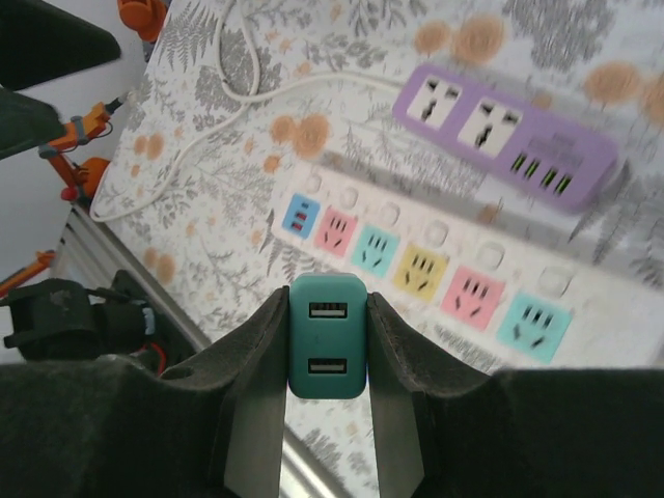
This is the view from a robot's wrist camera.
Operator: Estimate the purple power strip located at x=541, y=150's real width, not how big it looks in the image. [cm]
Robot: I'd say 5.1 centimeters.
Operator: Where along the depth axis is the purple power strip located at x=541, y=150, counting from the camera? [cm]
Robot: It's 26.4 centimeters away.
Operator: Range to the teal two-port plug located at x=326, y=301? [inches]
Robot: The teal two-port plug located at x=326, y=301 sits about 5.2 inches away.
